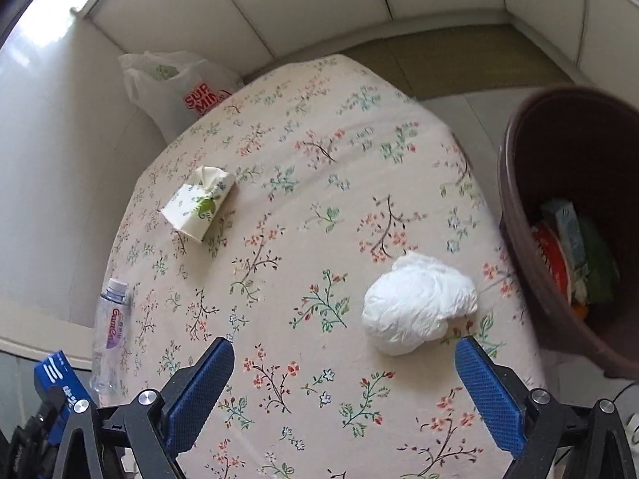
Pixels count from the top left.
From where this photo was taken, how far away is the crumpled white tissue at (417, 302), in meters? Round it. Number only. 0.15
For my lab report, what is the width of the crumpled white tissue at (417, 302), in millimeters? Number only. 72
